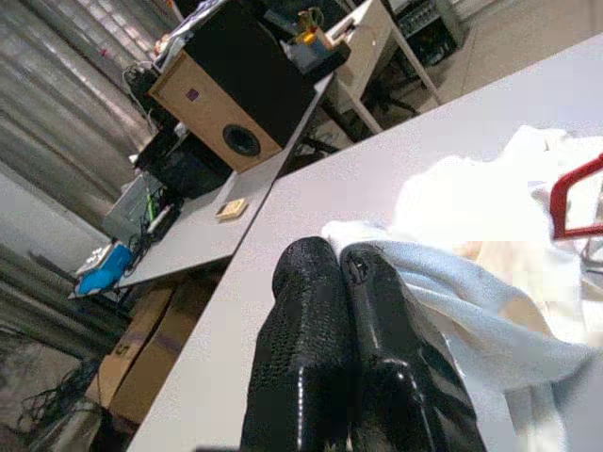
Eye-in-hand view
In camera coordinates, the spot at pixel column 322, row 300 has a depth of 67 mm.
Out of the spot at pixel column 170, row 332 and the spot at pixel column 560, row 61, closest to the camera is the spot at pixel column 560, row 61.
The camera sees the spot at pixel column 573, row 422 at a depth of 235 mm.
Seen from the camera, the spot at pixel column 272, row 127 lies at a depth of 949 mm.
From the look of it, the spot at pixel column 359, row 32 is 1182 mm from the camera.
In this image, the depth of the spot at pixel column 484, row 172 is roughly 379 mm.
